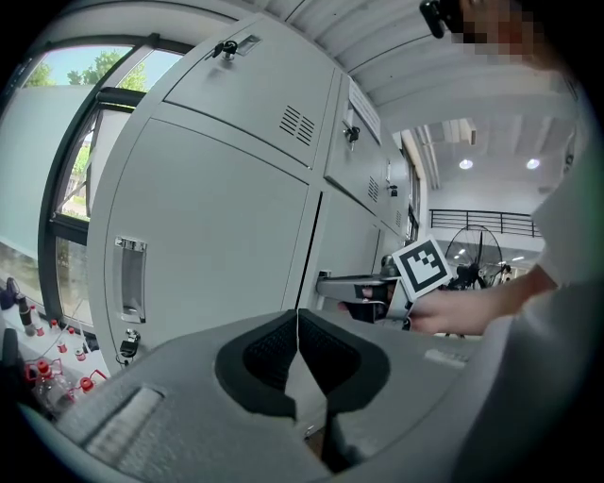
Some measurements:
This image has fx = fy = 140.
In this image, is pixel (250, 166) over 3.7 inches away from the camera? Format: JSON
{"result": true}

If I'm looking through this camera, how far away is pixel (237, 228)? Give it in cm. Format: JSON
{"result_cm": 18.1}

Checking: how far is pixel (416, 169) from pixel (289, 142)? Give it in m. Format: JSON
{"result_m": 6.480}

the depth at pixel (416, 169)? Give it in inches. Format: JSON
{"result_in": 165.9}

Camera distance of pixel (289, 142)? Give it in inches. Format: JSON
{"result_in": 8.4}

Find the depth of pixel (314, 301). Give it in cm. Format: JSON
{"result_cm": 27.7}

